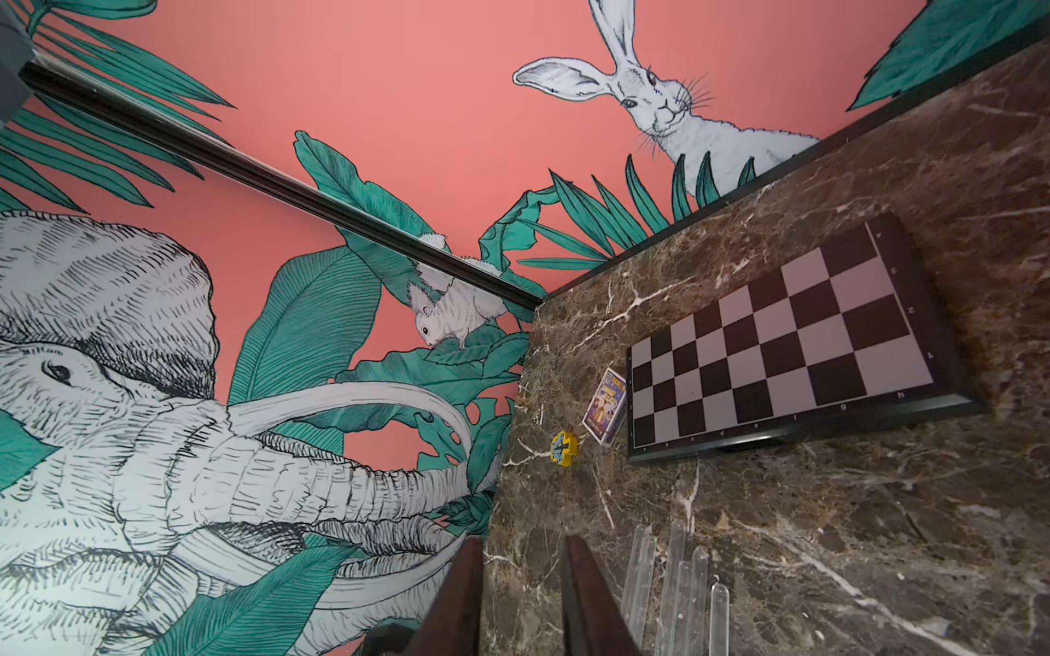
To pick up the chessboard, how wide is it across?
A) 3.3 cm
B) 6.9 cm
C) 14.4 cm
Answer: C
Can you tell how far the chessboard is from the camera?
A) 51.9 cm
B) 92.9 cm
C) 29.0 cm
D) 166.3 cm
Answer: C
